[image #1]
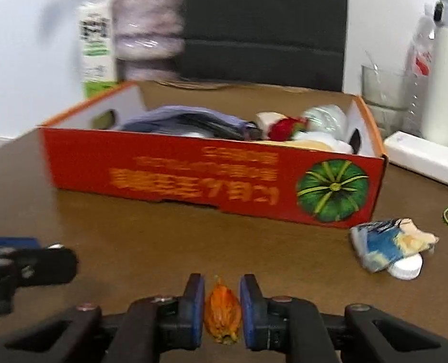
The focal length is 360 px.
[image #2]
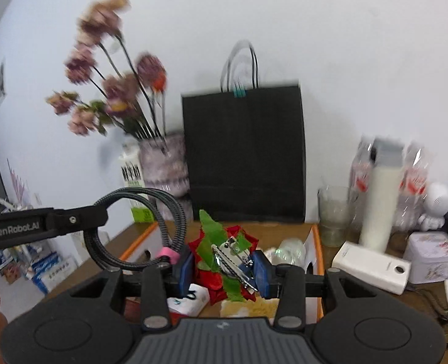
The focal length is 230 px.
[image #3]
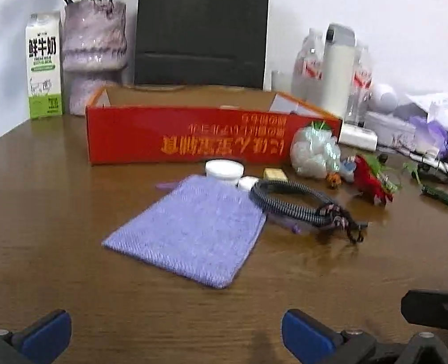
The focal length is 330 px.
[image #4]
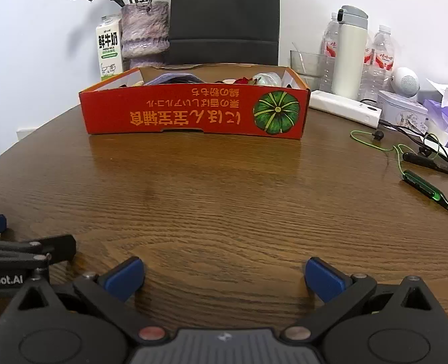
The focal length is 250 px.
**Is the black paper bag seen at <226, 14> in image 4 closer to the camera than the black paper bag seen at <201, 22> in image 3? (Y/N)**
Y

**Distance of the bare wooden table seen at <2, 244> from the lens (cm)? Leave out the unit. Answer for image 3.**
21.7

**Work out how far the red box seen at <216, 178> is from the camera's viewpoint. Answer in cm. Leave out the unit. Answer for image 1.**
30.5

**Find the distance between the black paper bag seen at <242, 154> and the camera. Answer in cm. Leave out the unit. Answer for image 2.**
45.5

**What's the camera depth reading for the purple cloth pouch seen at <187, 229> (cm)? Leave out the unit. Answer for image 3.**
25.6

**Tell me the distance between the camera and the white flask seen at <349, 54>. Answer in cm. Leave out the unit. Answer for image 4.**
42.0

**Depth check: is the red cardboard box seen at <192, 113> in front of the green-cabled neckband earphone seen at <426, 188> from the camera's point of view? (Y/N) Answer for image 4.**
N

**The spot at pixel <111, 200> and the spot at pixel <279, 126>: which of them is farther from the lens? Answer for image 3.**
spot at pixel <279, 126>

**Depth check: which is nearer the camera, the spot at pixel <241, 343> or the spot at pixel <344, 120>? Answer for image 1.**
spot at pixel <241, 343>

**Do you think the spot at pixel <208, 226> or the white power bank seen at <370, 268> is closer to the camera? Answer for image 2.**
spot at pixel <208, 226>

